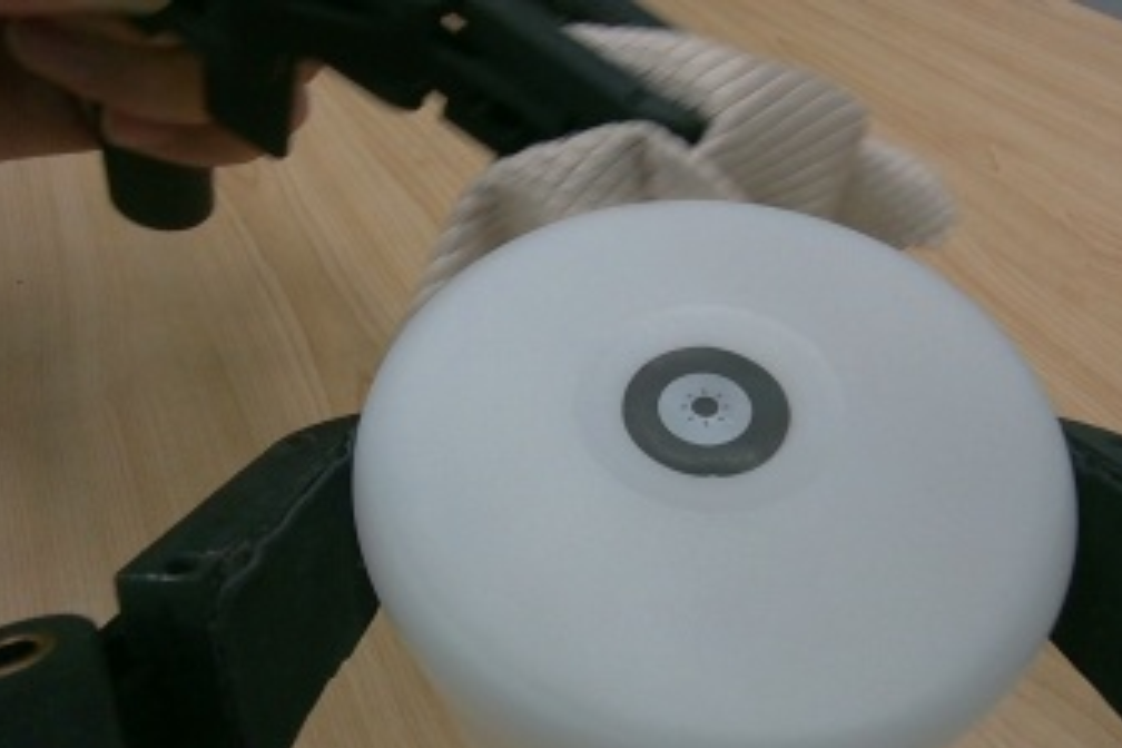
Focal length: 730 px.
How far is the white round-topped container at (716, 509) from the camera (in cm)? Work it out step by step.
Real size ≈ 6.7 cm
Edges: (355, 502), (1073, 502)
Apparent size = 1073 − 355 = 718 px
Distance from the camera = focal length × real size / apparent size = 730 × 6.7 / 718 = 6.8 cm
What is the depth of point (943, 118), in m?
0.354
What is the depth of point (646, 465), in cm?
6.8
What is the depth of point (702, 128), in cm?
11.5
